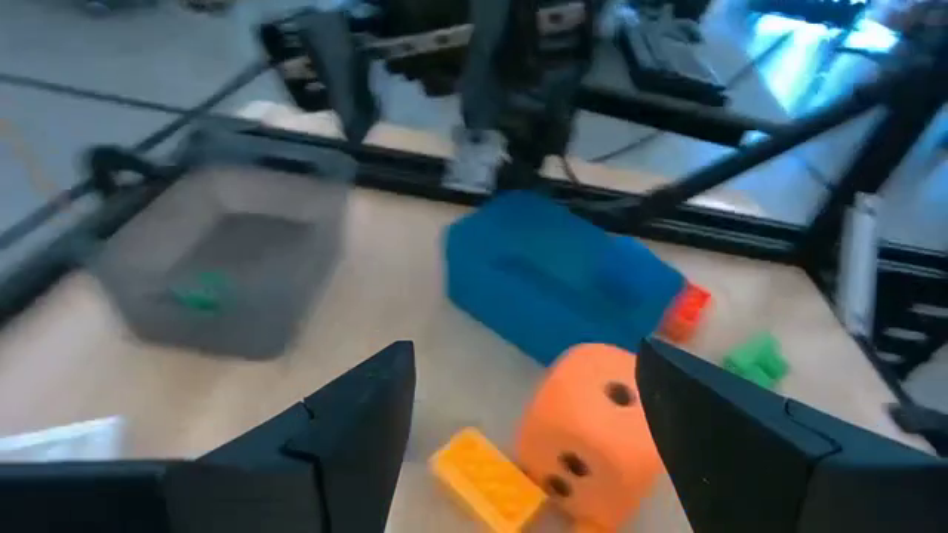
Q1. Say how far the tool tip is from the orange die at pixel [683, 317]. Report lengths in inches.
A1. 14.7 in.

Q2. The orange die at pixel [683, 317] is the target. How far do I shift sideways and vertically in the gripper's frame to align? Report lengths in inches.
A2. 7.0 in right, 5.2 in down.

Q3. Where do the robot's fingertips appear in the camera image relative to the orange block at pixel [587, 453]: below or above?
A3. Above.

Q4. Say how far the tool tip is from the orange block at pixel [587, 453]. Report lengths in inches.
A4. 7.1 in.

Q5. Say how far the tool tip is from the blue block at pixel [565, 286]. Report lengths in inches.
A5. 14.8 in.

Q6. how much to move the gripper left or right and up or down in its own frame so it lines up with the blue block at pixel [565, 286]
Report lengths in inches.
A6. 3.0 in right, 4.8 in down.

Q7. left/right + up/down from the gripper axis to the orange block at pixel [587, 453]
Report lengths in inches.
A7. 1.9 in right, 5.0 in down.

